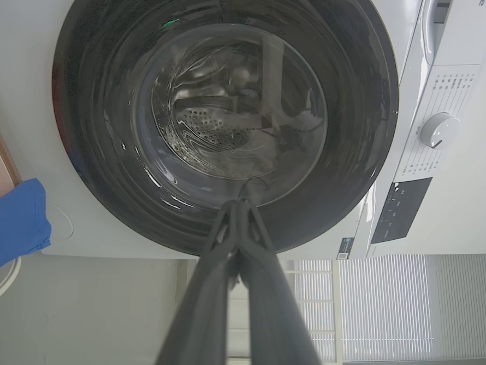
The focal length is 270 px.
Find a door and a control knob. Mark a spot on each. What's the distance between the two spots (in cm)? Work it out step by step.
Door: pixel (93, 125), depth ≈ 38.4 cm
Control knob: pixel (439, 130), depth ≈ 41.6 cm
Offset across the image ≈ 52.6 cm
Depth offset = 41.6 - 38.4 = 3.2 cm
Total distance = √(offset across the image² + depth offset²) = √(52.6² + 3.2²) = 52.7 cm
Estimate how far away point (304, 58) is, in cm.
37.1
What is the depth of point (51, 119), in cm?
41.7
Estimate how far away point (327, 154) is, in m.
0.424
